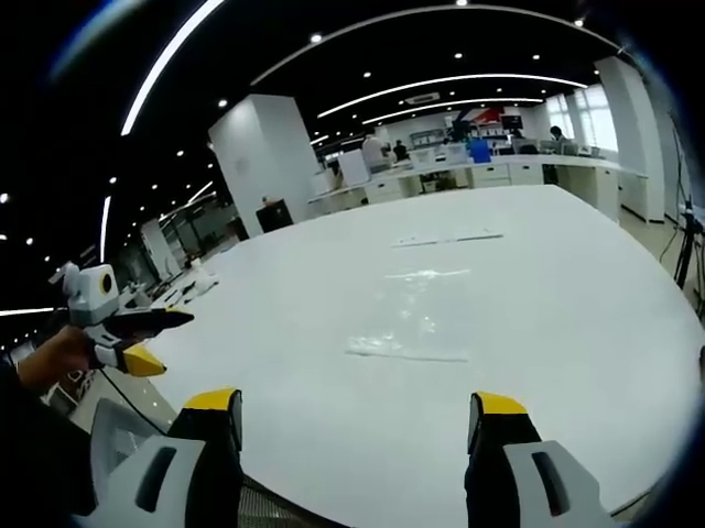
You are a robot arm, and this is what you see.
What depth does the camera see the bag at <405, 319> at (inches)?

14.0

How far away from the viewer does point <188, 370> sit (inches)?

15.6

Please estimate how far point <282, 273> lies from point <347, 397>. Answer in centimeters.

53.4

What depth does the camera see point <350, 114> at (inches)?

191.7

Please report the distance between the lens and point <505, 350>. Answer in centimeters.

23.6

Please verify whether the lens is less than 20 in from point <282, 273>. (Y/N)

N.

